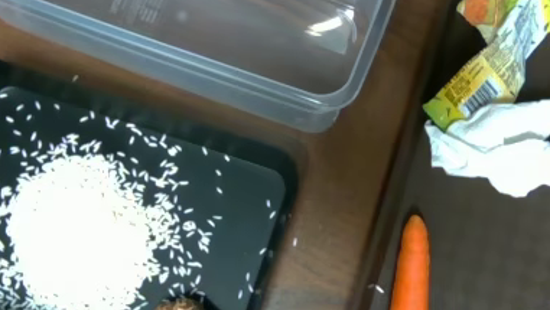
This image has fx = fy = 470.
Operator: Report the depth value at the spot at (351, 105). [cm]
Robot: In this image, the depth of the spot at (351, 105) is roughly 36.7cm.
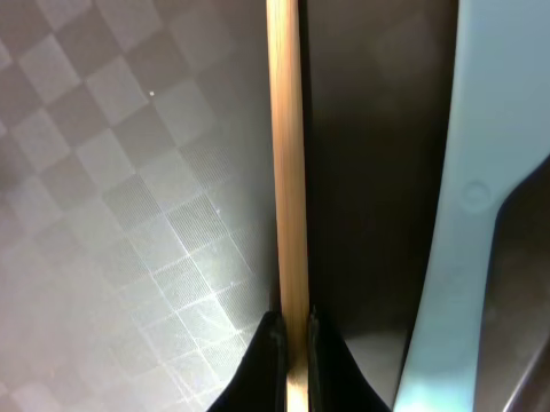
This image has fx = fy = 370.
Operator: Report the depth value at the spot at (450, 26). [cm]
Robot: In this image, the depth of the spot at (450, 26) is roughly 7.6cm.
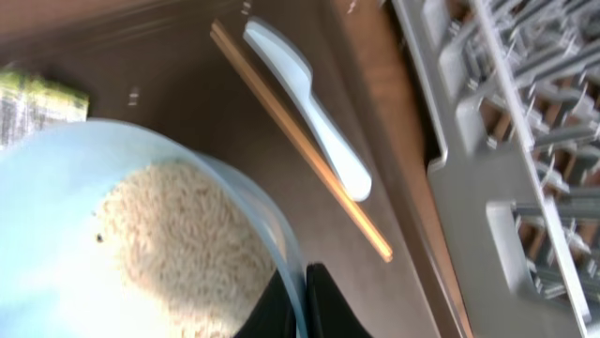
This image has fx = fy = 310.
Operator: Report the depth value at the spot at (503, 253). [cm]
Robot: In this image, the depth of the spot at (503, 253) is roughly 20.2cm.
